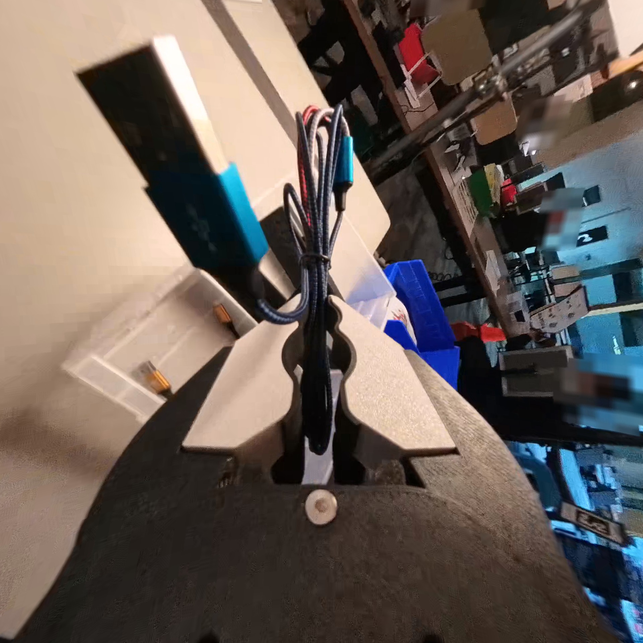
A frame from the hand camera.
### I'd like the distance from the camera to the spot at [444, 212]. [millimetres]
1695 mm.

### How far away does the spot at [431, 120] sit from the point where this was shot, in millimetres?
It's roughly 529 mm from the lens.

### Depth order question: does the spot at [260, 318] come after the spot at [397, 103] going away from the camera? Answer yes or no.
no

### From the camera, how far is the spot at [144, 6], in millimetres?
It's about 312 mm away.

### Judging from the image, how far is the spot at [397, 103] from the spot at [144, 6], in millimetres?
I'd say 1375 mm.

